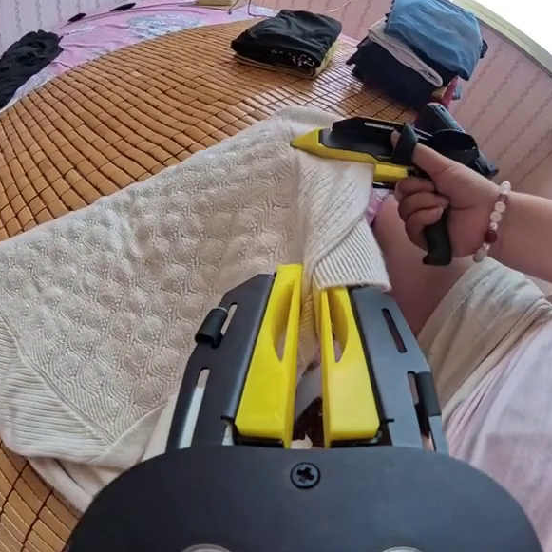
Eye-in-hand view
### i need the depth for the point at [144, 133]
Approximately 39 centimetres.

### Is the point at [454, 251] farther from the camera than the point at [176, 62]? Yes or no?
No.

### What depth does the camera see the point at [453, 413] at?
Approximately 16 centimetres.

